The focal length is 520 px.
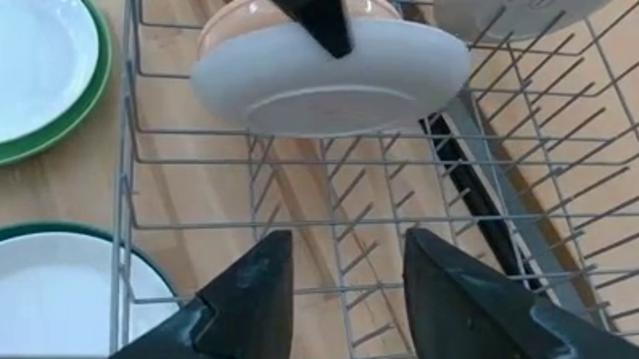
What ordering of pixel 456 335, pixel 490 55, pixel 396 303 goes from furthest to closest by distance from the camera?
pixel 490 55 > pixel 396 303 > pixel 456 335

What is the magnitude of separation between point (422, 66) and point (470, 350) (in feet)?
0.882

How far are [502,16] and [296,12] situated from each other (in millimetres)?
391

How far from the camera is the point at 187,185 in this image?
52.9 cm

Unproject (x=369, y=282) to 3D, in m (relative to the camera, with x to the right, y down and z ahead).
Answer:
(0.050, 0.103, 0.531)

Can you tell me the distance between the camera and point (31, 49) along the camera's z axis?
1.731 feet

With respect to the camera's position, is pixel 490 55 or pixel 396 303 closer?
pixel 396 303

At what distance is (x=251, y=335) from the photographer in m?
0.065

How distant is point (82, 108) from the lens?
49.6 centimetres

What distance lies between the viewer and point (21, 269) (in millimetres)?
436

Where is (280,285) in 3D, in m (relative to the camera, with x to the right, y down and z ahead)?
(-0.006, 0.017, 0.084)

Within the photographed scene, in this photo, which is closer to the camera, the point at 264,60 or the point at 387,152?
the point at 264,60

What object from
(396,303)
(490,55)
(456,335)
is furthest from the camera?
(490,55)

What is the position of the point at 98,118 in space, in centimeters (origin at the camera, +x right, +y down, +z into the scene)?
(-22.8, -6.3, 53.4)

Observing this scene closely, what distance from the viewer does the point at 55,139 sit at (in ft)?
1.562

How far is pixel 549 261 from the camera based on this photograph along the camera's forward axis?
23.29 inches

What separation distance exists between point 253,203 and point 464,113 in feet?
0.955

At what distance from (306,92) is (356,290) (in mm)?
253

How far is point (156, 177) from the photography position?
0.524 m

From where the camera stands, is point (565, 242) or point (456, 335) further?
point (565, 242)

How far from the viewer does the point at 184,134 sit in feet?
1.807

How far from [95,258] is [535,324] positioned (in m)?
0.447

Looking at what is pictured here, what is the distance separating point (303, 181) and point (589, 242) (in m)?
0.342
